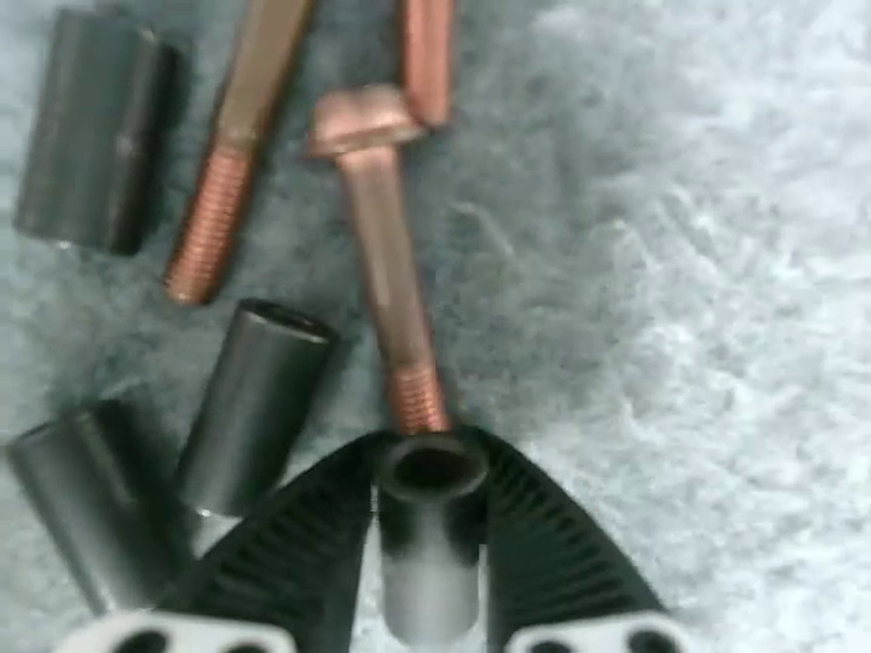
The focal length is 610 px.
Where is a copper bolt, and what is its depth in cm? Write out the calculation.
Pixel: (361, 125)
Edges: (361, 90), (392, 410)
Size in pixels = sqrt((392 - 361)^2 + (410 - 90)^2) = 321 px
Physical size: about 5.3 cm
Distance = focal length * physical size / size in pixels = 610 * 5.3 / 321 = 10.1 cm
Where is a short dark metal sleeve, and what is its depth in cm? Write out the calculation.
Pixel: (270, 366)
Edges: (215, 514), (291, 310)
Size in pixels = sqrt((291 - 215)^2 + (514 - 310)^2) = 218 px
Physical size: about 3.6 cm
Distance = focal length * physical size / size in pixels = 610 * 3.6 / 218 = 10.1 cm
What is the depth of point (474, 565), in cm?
10.3
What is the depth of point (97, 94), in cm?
8.9
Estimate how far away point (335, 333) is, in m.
0.10
